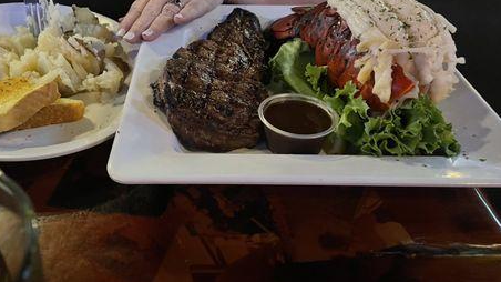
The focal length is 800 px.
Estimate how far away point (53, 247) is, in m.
0.537
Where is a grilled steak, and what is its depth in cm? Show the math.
Location: (216, 87)
Endpoints: (193, 149), (244, 10)
Size in pixels = sqrt((244 - 193)**2 + (149 - 10)**2) = 148 px
Physical size ~ 11.8 cm
Depth = focal length * physical size / size in pixels = 800 * 11.8 / 148 = 63.8 cm
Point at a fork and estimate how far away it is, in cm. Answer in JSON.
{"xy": [38, 0], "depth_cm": 73.6}
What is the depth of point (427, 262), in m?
0.536
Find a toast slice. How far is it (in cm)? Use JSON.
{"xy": [37, 119], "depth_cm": 63.3}
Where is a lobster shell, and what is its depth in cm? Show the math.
Location: (337, 50)
Endpoints: (292, 13), (398, 98)
Size in pixels = sqrt((398 - 292)**2 + (98 - 13)**2) = 136 px
Physical size ~ 12.3 cm
Depth = focal length * physical size / size in pixels = 800 * 12.3 / 136 = 72.4 cm
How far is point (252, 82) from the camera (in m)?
0.667
